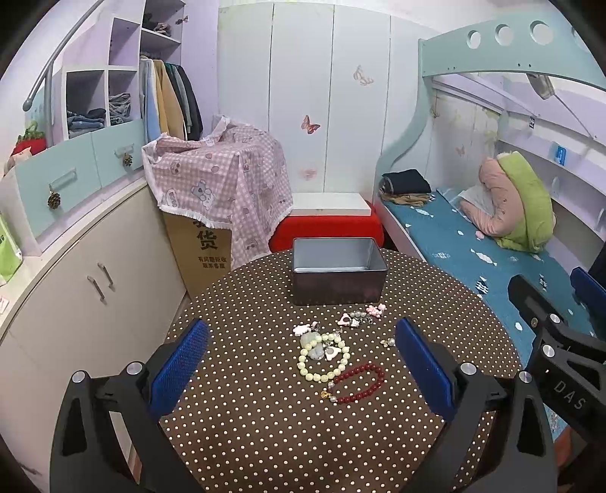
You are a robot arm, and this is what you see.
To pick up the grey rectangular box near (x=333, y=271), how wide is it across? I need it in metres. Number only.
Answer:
0.143
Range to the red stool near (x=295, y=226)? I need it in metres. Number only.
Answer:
1.453
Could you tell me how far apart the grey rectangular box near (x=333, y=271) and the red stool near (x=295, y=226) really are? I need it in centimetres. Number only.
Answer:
113.9
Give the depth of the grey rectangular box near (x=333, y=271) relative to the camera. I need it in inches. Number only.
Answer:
13.2
